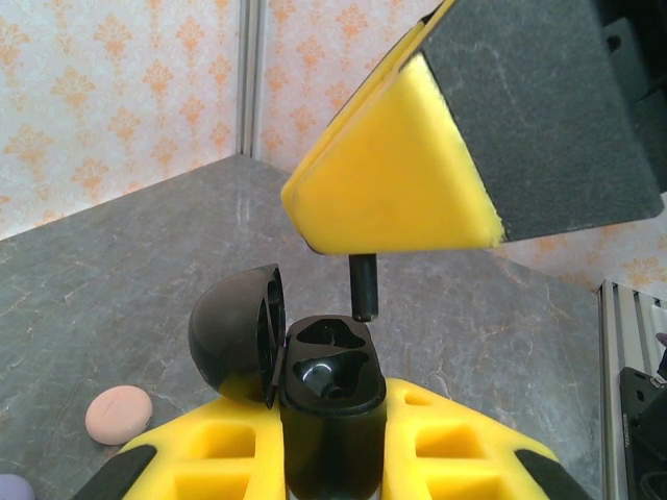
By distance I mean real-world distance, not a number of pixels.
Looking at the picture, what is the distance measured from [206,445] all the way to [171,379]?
1.162 feet

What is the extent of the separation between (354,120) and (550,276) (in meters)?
0.67

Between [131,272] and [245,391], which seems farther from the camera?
[131,272]

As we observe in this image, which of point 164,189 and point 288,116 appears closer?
point 164,189

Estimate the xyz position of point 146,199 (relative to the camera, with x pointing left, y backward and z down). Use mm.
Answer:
(290, -650, -82)

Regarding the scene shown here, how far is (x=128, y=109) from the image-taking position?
0.63 meters

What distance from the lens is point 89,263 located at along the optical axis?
0.50 meters

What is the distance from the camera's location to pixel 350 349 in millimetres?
84

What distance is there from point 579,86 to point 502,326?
506mm

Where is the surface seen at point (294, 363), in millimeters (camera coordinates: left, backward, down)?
(7, -80, 22)

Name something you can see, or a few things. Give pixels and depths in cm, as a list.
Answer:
- black earbud (363, 286): 9.2 cm
- open case (325, 367): 8.2 cm

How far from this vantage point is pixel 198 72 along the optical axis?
72.2 centimetres

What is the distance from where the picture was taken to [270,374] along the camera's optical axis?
7.4cm

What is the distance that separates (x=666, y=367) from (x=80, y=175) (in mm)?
746

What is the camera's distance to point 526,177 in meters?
0.07

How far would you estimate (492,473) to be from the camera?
5.6 centimetres

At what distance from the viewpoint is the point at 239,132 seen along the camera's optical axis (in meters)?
0.87
